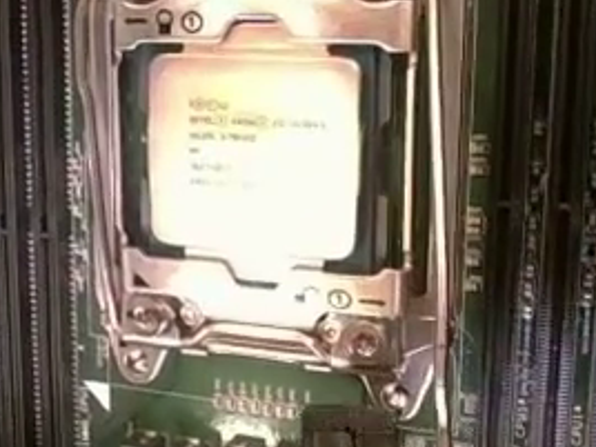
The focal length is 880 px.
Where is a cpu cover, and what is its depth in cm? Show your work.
Position in the image: (105, 161)
Endpoints: (87, 170), (463, 170)
Size in pixels = 463 - 87 = 376 px
Physical size ≈ 7.6 cm
Depth = focal length × physical size / size in pixels = 880 × 7.6 / 376 = 17.8 cm
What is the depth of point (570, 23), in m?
0.150
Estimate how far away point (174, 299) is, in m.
0.178
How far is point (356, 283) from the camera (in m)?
0.166
